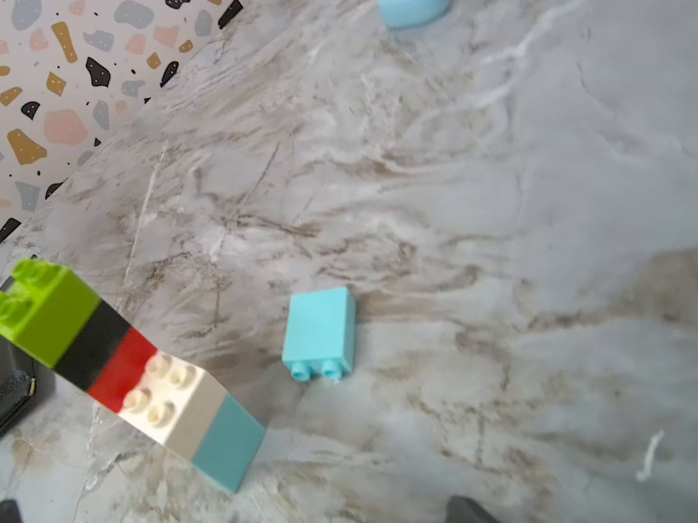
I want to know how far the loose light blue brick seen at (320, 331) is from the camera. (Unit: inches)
8.5 in

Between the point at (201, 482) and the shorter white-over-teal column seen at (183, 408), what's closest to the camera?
the shorter white-over-teal column seen at (183, 408)

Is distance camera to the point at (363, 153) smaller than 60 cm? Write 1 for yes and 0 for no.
1

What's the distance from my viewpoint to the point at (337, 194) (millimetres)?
301 mm

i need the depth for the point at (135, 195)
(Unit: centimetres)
40.7 cm

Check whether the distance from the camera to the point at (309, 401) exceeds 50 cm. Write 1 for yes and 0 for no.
0

